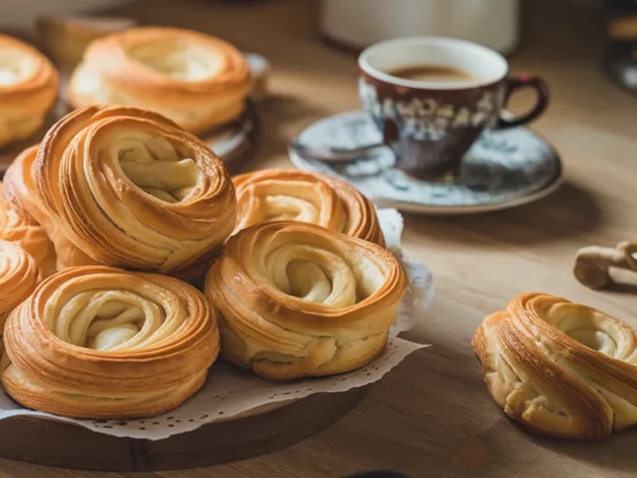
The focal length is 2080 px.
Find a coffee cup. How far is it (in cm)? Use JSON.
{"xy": [440, 98], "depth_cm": 117.5}
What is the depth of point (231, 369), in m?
0.983
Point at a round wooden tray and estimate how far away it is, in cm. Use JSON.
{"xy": [155, 452], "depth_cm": 94.8}
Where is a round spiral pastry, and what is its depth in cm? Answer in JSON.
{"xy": [108, 343], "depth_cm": 95.3}
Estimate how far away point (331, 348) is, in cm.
96.4
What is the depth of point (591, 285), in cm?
111.0
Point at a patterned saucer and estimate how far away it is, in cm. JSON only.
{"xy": [464, 191], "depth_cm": 119.5}
